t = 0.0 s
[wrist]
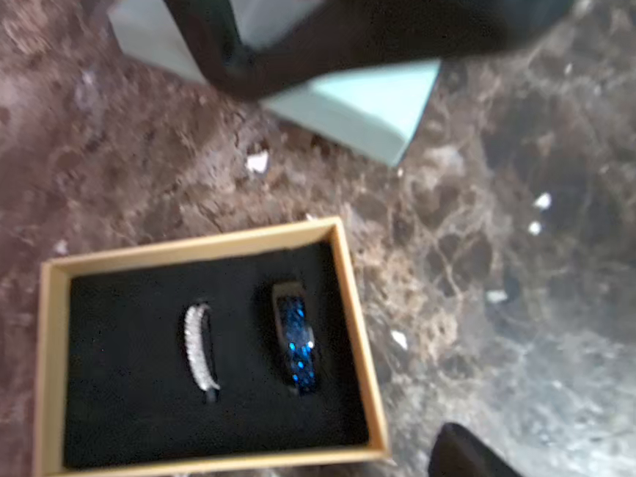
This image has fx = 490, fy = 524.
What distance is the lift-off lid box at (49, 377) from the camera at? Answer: Around 4.5 inches.
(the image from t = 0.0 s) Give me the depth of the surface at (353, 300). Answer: The camera is 4.8 inches from the surface at (353, 300).
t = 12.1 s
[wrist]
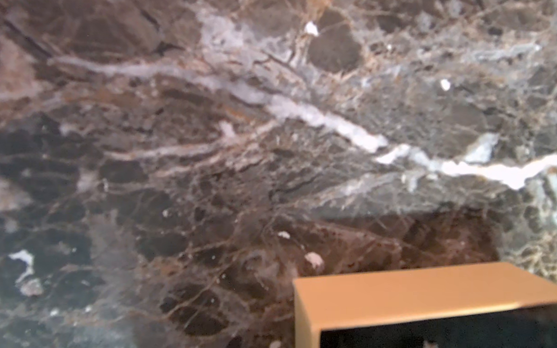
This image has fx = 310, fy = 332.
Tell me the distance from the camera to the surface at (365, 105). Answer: 3.8 inches or so.
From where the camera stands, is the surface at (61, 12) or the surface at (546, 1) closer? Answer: Looks like the surface at (61, 12).
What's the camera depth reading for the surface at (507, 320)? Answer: About 3.2 inches from the camera.
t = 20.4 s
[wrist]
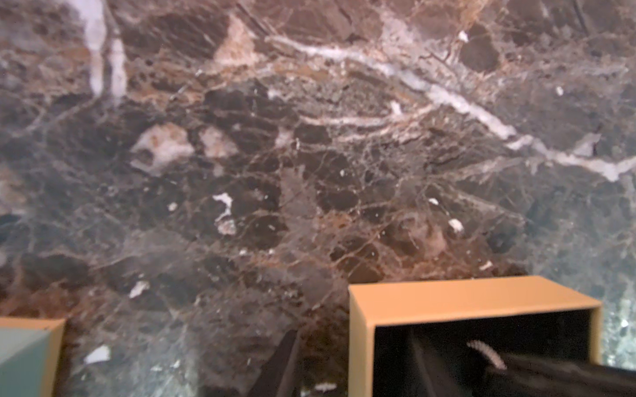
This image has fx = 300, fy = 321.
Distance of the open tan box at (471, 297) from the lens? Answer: The depth is 3.6 inches.
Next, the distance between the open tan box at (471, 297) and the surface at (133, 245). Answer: I get 4.1 inches.
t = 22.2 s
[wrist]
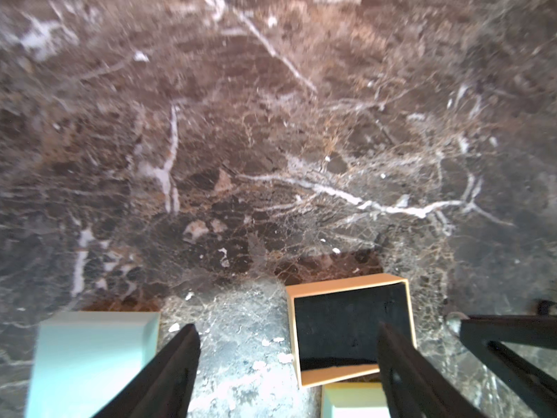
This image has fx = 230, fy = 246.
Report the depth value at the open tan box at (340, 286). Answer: Maybe 6.0 inches.
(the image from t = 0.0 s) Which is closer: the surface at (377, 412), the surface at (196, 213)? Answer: Looks like the surface at (377, 412).
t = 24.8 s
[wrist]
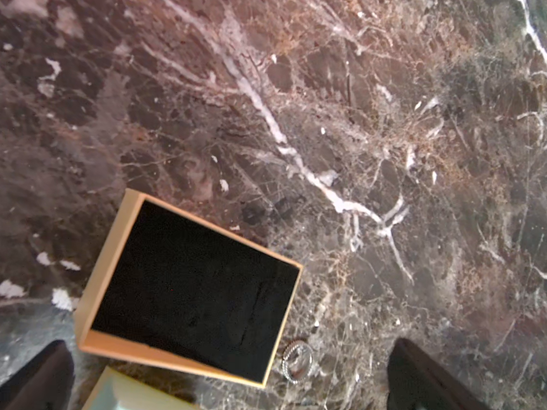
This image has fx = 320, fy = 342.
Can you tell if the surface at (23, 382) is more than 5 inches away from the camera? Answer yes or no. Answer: No
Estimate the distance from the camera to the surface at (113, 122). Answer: 4.6 inches or so.
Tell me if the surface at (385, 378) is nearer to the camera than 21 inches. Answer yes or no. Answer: Yes
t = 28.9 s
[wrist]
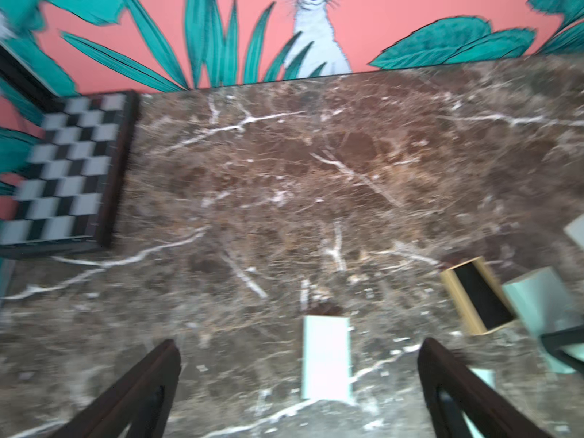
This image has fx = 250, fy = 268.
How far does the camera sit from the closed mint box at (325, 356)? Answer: The depth is 11.2 inches.
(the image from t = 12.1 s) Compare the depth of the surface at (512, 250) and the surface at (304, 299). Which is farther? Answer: Farther: the surface at (512, 250)
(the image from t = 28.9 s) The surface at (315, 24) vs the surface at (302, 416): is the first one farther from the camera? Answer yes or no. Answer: Yes
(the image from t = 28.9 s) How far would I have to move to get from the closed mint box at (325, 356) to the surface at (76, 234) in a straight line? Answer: Somewhere around 14.7 inches.
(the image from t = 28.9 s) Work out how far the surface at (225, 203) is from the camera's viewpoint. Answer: I'd estimate 15.6 inches.
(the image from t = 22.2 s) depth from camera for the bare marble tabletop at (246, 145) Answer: 6.8 inches.
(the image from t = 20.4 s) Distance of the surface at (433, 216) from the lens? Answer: About 4.1 inches from the camera.
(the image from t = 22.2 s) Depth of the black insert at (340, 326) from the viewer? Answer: Close to 6.0 inches.
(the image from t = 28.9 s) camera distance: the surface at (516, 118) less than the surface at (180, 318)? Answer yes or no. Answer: No
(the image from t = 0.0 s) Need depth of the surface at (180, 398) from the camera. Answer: Its depth is about 4.8 inches.
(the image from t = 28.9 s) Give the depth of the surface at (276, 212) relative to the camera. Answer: Depth: 15.2 inches.
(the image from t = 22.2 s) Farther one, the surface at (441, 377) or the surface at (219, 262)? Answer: Probably the surface at (219, 262).
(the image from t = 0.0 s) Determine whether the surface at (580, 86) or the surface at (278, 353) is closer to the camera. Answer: The surface at (278, 353) is nearer the lens.
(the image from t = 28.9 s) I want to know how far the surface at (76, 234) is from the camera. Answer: The surface at (76, 234) sits about 14.0 inches away.
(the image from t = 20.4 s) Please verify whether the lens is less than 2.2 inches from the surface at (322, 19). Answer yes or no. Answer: No
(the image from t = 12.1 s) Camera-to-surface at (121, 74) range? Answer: Roughly 3.4 inches.
